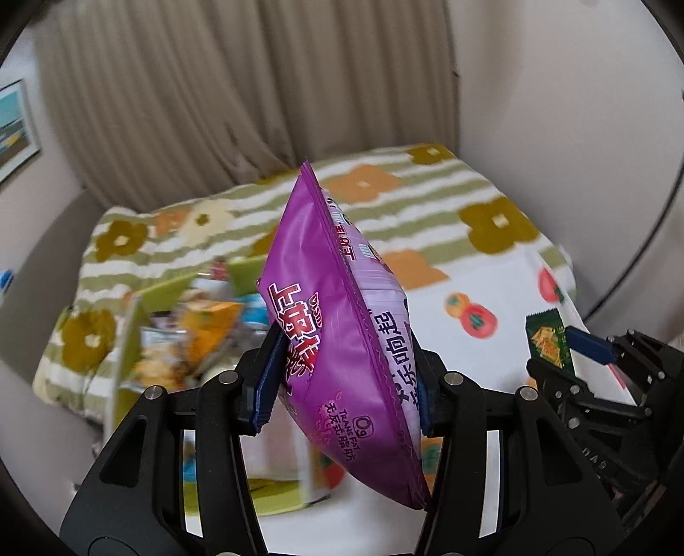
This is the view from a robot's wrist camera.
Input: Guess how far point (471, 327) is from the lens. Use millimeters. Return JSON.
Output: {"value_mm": 355}
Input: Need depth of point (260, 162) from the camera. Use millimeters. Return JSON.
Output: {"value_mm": 1205}
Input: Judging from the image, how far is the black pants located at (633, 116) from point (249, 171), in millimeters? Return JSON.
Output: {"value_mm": null}
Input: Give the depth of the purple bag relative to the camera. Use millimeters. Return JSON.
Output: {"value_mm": 85}
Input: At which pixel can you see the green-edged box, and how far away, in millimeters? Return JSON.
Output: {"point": [128, 338], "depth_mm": 278}
